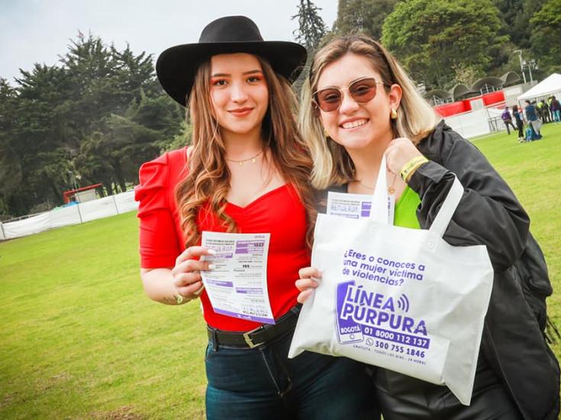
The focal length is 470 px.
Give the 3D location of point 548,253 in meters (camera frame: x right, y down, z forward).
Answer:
(3.62, 0.59, 6.03)

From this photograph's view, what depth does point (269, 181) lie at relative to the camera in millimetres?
2341

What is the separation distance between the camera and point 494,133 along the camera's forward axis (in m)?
33.0

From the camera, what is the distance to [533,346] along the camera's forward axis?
5.72 feet

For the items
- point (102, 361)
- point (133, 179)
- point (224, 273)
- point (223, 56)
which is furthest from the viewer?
point (133, 179)

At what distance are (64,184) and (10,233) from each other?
2200 cm

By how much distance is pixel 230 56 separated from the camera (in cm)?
235

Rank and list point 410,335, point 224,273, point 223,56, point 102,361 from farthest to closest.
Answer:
point 102,361 → point 223,56 → point 224,273 → point 410,335

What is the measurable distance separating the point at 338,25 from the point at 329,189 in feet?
270

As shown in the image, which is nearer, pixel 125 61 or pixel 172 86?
pixel 172 86

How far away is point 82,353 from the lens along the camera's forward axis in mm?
7532

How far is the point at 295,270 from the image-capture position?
2.19 metres

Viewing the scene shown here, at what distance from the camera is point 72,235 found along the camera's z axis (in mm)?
30355

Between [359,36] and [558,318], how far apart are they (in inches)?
143

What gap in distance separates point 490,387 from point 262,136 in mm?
1639

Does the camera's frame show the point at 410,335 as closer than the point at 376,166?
Yes

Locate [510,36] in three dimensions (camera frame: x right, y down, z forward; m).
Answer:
(36.72, -27.84, 71.80)

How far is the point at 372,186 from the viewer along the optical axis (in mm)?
2149

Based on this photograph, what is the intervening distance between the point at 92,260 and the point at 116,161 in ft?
146

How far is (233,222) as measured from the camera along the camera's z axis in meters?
2.21

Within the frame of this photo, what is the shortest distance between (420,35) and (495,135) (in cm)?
3619

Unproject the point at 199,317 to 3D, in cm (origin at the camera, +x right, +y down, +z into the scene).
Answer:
(-135, 182, 798)

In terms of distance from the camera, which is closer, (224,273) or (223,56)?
(224,273)
